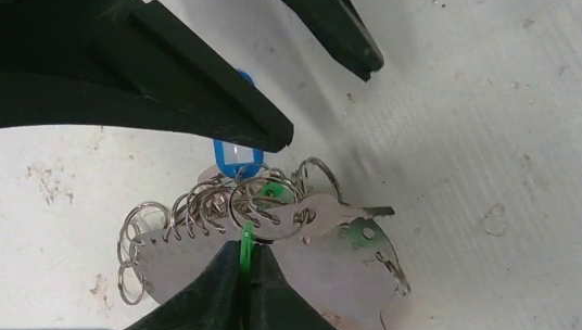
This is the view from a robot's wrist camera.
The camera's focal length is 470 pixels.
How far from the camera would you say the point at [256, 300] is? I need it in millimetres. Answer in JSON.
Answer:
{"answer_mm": 95}
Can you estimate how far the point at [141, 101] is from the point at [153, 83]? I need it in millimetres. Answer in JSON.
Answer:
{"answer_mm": 6}
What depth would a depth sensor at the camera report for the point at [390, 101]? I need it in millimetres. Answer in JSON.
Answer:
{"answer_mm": 189}
